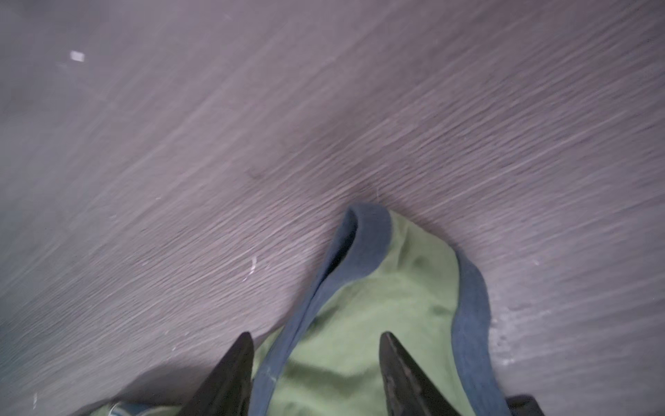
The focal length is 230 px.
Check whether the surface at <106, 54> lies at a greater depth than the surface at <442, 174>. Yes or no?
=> yes
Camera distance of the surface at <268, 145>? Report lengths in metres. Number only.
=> 0.151
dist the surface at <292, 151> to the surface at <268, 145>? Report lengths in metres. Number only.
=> 0.017
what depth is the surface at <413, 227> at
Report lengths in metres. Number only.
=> 0.133
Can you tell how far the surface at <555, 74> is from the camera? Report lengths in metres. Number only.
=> 0.108
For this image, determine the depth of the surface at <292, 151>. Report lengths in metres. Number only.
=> 0.148
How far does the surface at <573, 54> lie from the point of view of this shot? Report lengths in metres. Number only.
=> 0.106
